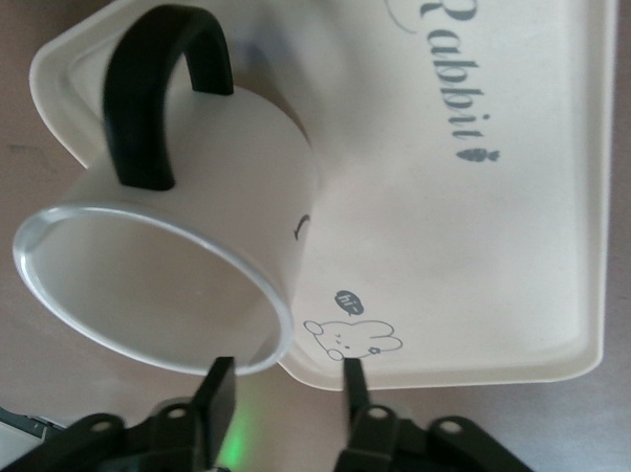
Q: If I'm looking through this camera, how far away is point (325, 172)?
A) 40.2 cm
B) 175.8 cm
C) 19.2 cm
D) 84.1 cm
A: C)
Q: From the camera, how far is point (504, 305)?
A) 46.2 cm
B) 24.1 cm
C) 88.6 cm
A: B)
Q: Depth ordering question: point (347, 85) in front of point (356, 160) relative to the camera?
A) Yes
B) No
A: A)
